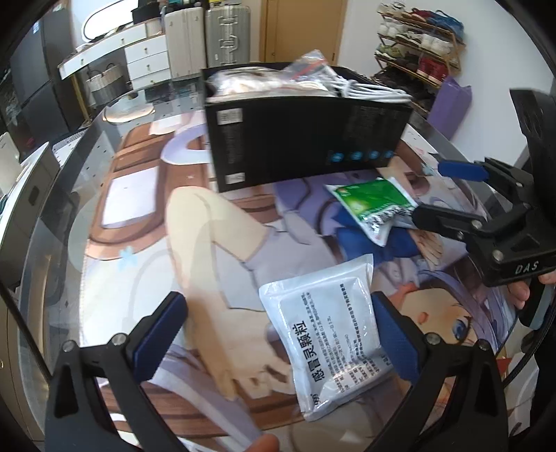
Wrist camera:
Which has the larger depth value, the point at <314, 212> or the point at <293, 388>?
point at <314, 212>
State how much farther from the camera the point at <126, 88> is than the point at <300, 176>. In mm, please. Leave out the unit.
1017
What depth does the camera see the point at <251, 375> at? In mm, please. Leave out the unit.
95
i need the depth for the point at <384, 220>
In mm, please. Leave out the unit.
138
depth of the point at <393, 119>
In mm, please. Leave out the unit.
146
